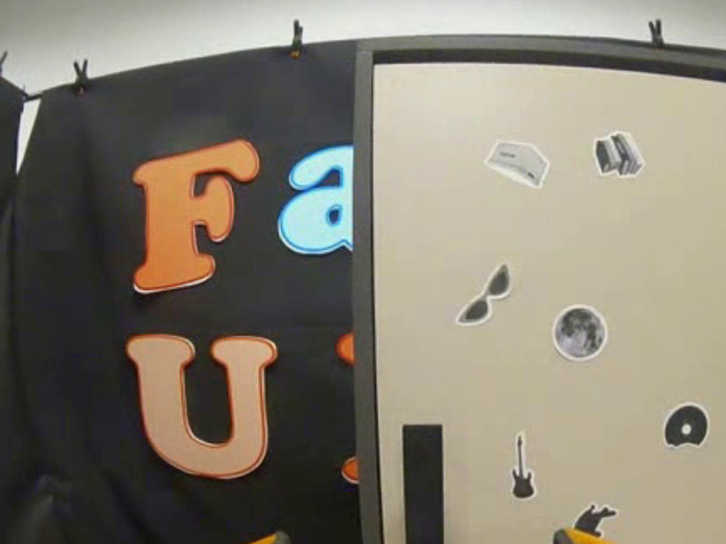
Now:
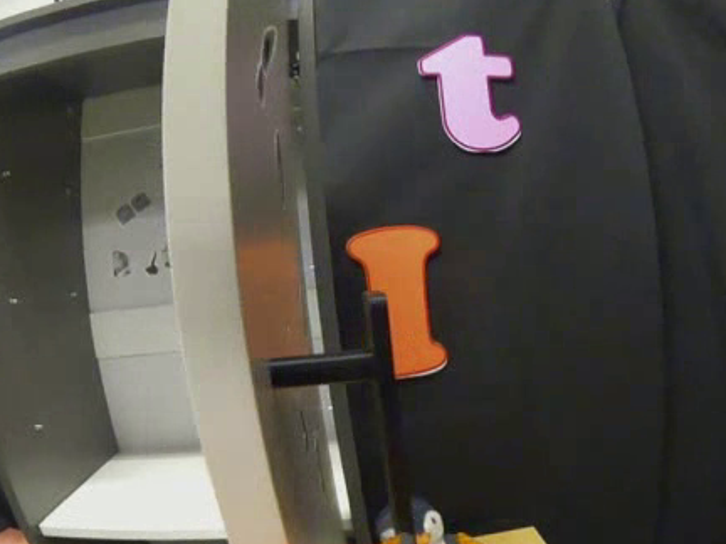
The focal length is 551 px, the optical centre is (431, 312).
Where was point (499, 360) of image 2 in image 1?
out of view
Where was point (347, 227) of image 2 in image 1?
hidden
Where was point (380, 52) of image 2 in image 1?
hidden
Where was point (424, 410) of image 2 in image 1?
hidden
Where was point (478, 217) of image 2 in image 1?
out of view
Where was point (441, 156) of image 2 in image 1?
hidden
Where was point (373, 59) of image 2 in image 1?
hidden
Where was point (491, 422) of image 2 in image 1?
hidden
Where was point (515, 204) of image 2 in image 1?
out of view
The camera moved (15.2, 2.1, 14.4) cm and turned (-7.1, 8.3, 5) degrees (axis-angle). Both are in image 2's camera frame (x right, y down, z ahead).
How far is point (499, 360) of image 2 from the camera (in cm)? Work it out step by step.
In image 1: out of view, so can't triangulate
Depth by eye ≈ 55.2 cm
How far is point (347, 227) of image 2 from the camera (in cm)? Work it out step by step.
In image 1: hidden, so can't triangulate
Depth by eye ≈ 51.2 cm
